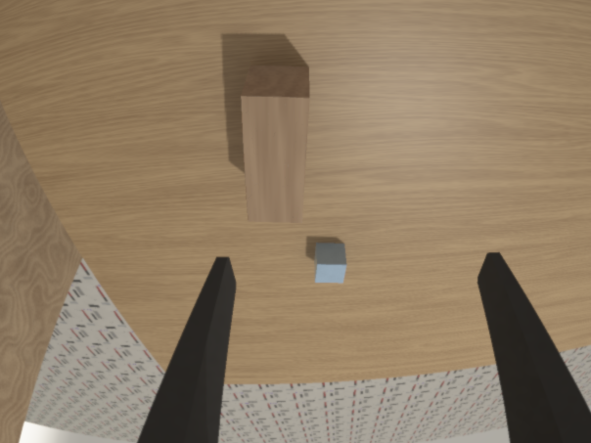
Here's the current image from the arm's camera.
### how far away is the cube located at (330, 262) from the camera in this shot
about 0.340 metres

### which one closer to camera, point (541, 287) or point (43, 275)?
point (541, 287)

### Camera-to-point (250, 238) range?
about 0.353 metres

